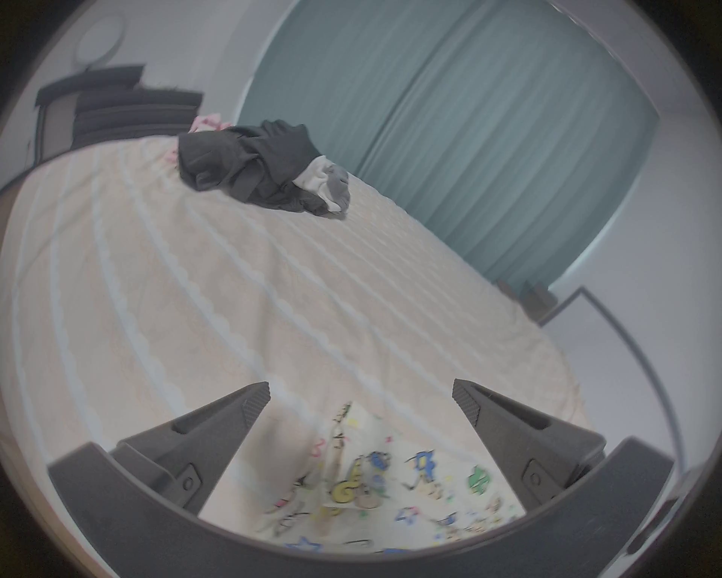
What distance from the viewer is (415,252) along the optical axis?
2.142ft

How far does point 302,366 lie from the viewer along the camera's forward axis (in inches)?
7.60

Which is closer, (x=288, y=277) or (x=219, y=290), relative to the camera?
(x=219, y=290)

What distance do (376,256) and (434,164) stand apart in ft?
3.76

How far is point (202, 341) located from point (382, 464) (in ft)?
0.66

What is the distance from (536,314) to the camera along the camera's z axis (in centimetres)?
108.5

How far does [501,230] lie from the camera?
1188 mm

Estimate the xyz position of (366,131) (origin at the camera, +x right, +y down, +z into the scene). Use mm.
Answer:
(45, -1159, 1191)

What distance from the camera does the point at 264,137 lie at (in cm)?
27.1

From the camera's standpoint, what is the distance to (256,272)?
9.53 inches

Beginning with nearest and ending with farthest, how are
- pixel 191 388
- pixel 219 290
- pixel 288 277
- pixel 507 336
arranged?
pixel 191 388
pixel 219 290
pixel 288 277
pixel 507 336

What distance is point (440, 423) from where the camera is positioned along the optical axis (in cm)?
22.3

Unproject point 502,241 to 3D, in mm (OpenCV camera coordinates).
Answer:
(1049, -354, 1217)

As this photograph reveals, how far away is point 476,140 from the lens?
0.98 m

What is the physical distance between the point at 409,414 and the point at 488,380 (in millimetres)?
270

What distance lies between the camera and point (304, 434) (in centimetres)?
14.6

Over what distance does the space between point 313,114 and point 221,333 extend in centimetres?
181.8

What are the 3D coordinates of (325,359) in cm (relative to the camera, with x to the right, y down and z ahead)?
(-4.0, 8.0, 21.2)

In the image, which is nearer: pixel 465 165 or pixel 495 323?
pixel 495 323

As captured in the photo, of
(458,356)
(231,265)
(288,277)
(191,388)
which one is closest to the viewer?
(191,388)

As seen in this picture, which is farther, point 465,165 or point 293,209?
point 465,165

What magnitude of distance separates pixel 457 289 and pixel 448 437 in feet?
1.69

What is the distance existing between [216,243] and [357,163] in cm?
142.1
